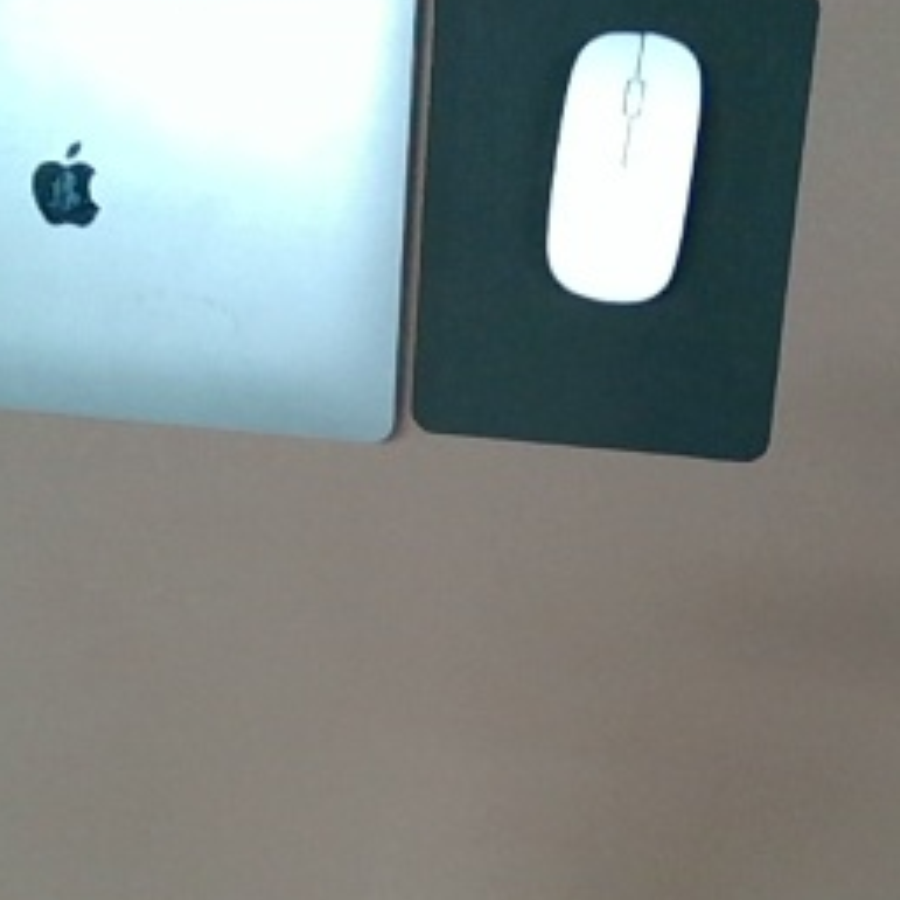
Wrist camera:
(1) If the camera swivels sideways, in which direction, right or left, does the silver laptop get centred before it is lost?
Solution: left
(2) If you listed the objects in the order a Hebrew reader scans a line, which comes first, the silver laptop or the mouse?
Solution: the mouse
(3) Pushing it away from the image centre, which direction does the mouse go: left or right?
Solution: right
(4) Is it a mistake to try to cover the mouse with a cloth cut exactly to the outline of the silver laptop?
Solution: no
(5) Suppose a drawer is sized exactly for the mouse. Could the silver laptop go in it?
Solution: no
